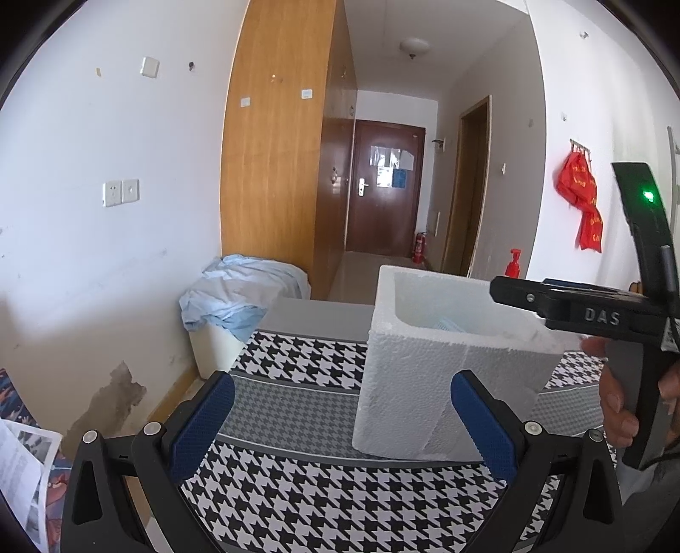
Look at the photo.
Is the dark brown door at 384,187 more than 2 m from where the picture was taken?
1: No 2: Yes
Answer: 2: Yes
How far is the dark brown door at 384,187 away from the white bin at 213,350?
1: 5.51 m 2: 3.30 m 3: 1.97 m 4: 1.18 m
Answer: 2: 3.30 m
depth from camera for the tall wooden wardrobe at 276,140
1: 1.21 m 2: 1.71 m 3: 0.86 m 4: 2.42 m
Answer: 1: 1.21 m
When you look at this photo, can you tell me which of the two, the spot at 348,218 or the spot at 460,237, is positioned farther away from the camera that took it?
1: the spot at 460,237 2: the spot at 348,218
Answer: 2: the spot at 348,218
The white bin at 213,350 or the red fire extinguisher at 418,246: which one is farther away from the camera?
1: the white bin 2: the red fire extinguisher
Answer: 2: the red fire extinguisher
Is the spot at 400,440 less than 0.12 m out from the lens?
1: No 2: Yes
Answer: 1: No
